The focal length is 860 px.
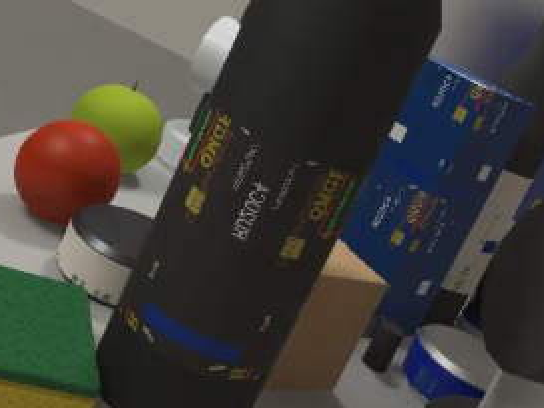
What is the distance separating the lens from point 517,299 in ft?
1.521

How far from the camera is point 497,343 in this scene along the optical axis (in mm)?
467

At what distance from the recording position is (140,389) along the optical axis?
0.422m

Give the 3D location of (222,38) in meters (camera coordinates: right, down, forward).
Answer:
(-0.047, -0.155, 0.803)

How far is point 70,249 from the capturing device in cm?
52.5

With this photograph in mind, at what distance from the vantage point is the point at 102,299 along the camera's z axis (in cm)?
51.8

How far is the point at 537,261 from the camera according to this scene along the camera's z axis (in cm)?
45.8

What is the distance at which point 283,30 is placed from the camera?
376 mm

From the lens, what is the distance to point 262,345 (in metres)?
0.422

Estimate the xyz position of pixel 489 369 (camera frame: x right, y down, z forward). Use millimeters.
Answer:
(150, 114, 603)

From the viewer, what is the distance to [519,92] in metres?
0.681
